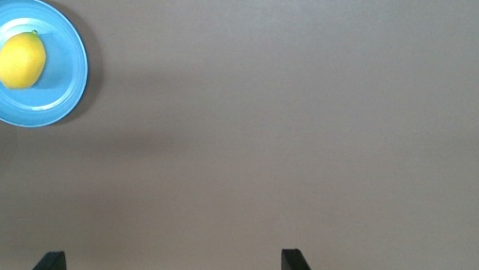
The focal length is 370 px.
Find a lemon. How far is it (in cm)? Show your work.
Pixel: (22, 55)
Edges: (20, 33), (20, 88)
Span in the image = 88 - 33 = 55 px
Real span ≈ 7.9 cm
Distance from the camera = focal length · real span / span in the image = 370 · 7.9 / 55 = 53.1 cm
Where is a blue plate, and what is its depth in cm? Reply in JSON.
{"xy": [39, 106], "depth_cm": 58.4}
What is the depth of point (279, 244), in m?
0.646
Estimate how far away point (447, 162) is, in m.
0.598
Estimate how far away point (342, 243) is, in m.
0.641
